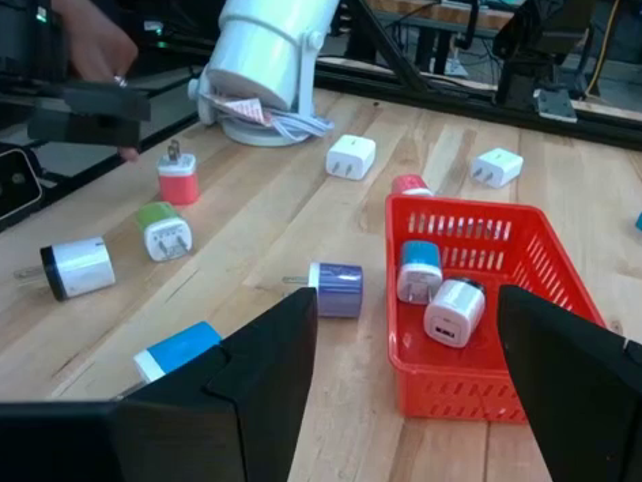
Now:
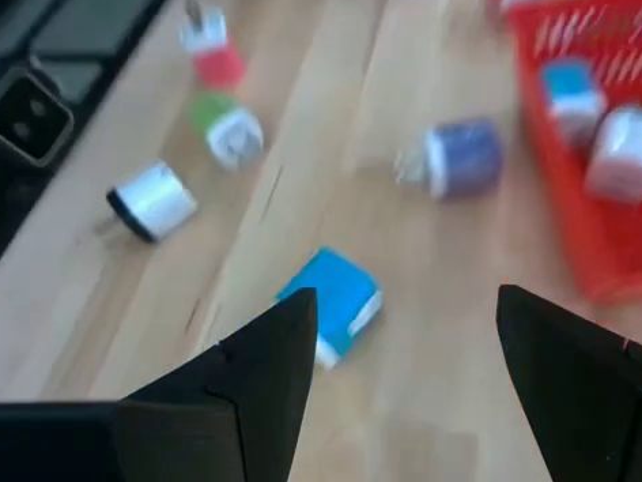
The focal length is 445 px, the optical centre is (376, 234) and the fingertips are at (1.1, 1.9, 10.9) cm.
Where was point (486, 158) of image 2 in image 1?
[351, 291]
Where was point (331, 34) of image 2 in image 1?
[274, 191]
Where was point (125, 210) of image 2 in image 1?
[52, 261]
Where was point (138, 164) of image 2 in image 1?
[80, 235]
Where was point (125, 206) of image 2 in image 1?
[53, 258]
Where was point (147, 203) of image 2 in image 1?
[73, 263]
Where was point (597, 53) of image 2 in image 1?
[450, 245]
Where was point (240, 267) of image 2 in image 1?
[127, 335]
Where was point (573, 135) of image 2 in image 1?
[420, 292]
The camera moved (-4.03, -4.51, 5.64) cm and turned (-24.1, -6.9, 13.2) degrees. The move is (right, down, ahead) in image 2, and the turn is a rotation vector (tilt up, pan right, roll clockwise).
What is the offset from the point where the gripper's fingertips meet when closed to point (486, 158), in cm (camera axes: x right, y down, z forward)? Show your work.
In image 1: (351, 291)
Lens distortion: small
Without the rotation = (351, 291) rotated by (24.1, 6.9, -13.2) degrees = (397, 99)
Disparity in x = 397 - 486 = -89 px
Pixels from centre = 397 - 376 = 21 px
Depth = (focal length * move right - pixels from centre * move ahead) / disparity = (445 * (-4.03) - 21 * 5.64) / (-89) = (-1793.35 - 118.44) / (-89) = -1911.79 / (-89) = 21.5 cm
Right of the camera = (x - centre x) * depth / focal length = (486 - 376) * 21.5 / 445 = 5.3 cm
Down from the camera = (y - centre y) * depth / focal length = (158 - 234) * 21.5 / 445 = -3.7 cm
Offset = (right, down, depth) - fingertips = (5.3, -3.7, 21.5) - (1.1, 1.9, 10.9) = (4.2, -5.6, 10.6) cm
Between the fingers? no
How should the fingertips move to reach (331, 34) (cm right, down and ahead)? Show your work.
In image 1: (274, 191)
Lens distortion: small
Without the rotation = (274, 191) rotated by (24.1, 6.9, -13.2) degrees = (289, 9)
Disparity in x = 289 - 331 = -42 px
Pixels from centre = 289 - 376 = -87 px
Depth = (focal length * move right - pixels from centre * move ahead) / disparity = (445 * (-4.03) - (-87) * 5.64) / (-42) = (-1793.35 - (-490.68)) / (-42) = -1302.67 / (-42) = 31.0 cm
Right of the camera = (x - centre x) * depth / focal length = (331 - 376) * 31.0 / 445 = -3.1 cm
Down from the camera = (y - centre y) * depth / focal length = (34 - 234) * 31.0 / 445 = -13.9 cm
Offset = (right, down, depth) - fingertips = (-3.1, -13.9, 31.0) - (1.1, 1.9, 10.9) = (-4.2, -15.8, 20.1) cm
Between the fingers? no
